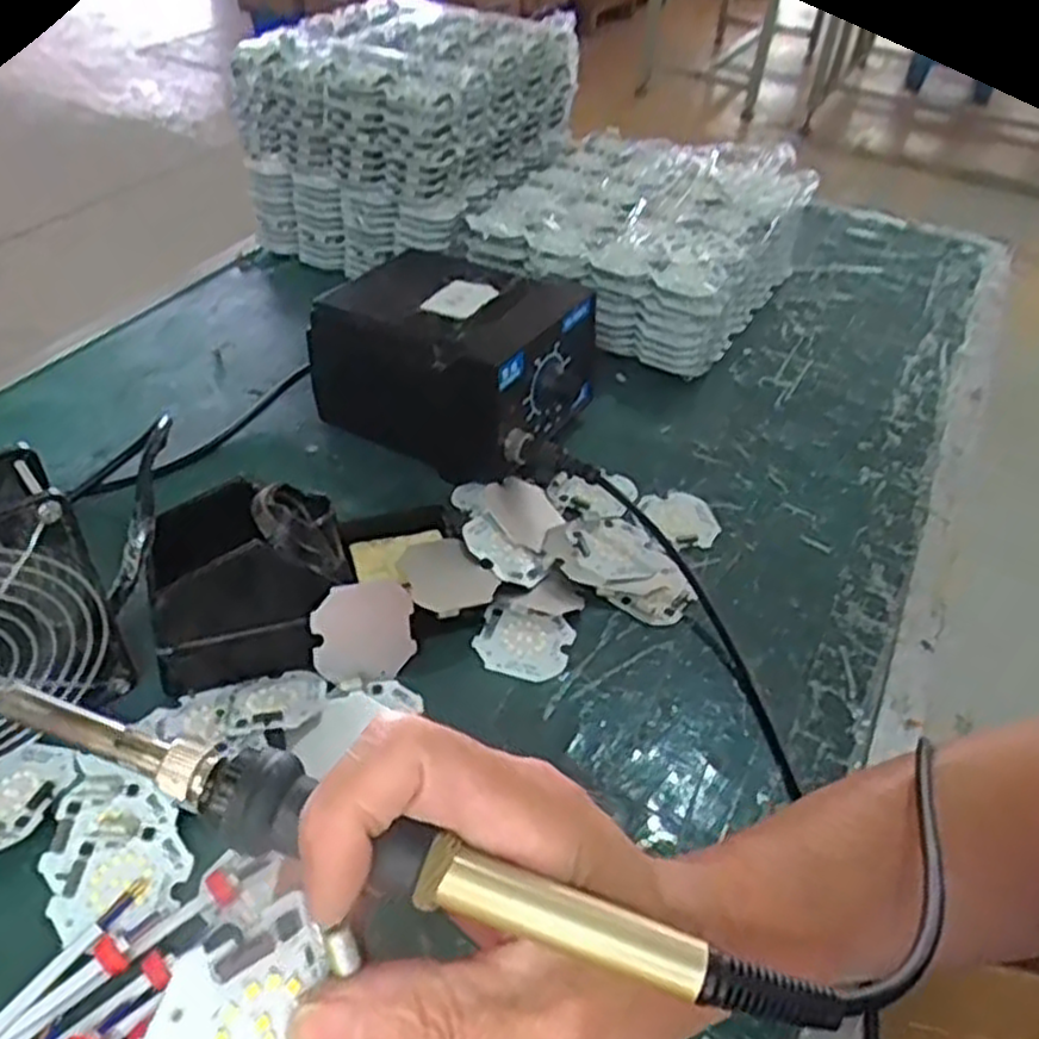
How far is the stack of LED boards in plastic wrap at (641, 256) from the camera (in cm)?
67.1
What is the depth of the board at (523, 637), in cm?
43.3
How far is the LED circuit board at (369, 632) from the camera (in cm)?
40.6
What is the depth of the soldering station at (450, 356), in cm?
53.9
